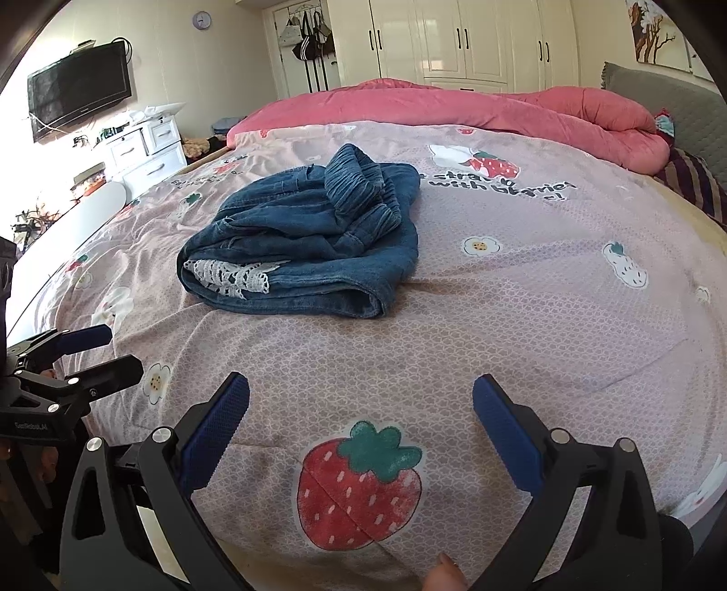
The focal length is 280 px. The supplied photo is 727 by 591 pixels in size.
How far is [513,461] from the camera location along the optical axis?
2.72 inches

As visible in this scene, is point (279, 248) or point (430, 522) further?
point (279, 248)

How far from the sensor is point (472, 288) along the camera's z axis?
17.2cm

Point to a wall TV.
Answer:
[79, 97]

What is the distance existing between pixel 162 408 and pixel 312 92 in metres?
3.638

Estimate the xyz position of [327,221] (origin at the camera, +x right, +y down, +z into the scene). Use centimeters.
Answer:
(-2.4, -5.6, 19.1)

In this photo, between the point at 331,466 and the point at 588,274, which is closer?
the point at 331,466

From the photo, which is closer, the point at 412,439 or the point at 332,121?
the point at 412,439

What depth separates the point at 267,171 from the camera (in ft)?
1.509

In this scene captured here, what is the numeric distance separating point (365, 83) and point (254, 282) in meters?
1.627

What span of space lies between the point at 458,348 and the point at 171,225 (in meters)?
0.432

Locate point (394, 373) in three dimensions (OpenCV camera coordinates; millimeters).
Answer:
(17, 37, 136)

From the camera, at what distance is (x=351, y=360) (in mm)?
146

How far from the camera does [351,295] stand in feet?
0.537

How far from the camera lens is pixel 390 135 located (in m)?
0.529

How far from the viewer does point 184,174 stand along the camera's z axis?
64.3 centimetres

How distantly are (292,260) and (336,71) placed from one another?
3429mm

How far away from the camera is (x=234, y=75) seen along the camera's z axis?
190.7cm
